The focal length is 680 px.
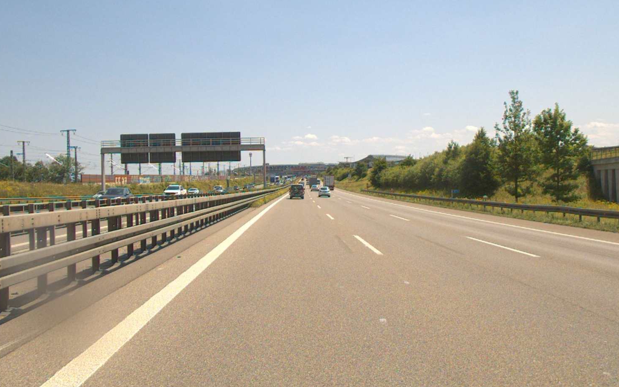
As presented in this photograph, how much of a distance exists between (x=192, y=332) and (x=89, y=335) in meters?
1.06

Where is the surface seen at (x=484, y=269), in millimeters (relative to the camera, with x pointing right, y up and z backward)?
(3389, -1402, -13160)

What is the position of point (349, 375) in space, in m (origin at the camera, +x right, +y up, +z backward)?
(0.34, -1.45, -5.71)

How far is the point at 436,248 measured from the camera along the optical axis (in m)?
17.7

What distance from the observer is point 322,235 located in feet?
72.1

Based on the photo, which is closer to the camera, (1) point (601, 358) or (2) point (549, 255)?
(1) point (601, 358)

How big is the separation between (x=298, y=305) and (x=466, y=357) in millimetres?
3108

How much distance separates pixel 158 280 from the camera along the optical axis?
11208 mm

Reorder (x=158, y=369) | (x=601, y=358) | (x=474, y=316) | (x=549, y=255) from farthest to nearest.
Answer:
(x=549, y=255)
(x=474, y=316)
(x=601, y=358)
(x=158, y=369)

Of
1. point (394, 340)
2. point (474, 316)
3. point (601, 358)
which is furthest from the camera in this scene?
point (474, 316)

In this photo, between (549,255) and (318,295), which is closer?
(318,295)

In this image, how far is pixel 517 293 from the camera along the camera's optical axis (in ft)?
33.3

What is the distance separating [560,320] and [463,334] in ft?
5.37

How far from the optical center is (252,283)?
11.1 m

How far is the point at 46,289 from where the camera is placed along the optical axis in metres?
9.57

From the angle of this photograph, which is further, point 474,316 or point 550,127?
point 550,127

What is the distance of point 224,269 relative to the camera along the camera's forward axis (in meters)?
12.9

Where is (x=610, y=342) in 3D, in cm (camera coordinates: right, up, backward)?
(307, -145, -699)

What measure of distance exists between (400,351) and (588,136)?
52.5 metres

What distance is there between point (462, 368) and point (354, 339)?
1.50 m

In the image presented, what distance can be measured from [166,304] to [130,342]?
2.15 m

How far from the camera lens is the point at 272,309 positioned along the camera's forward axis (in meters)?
8.66

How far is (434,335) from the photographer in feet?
23.4
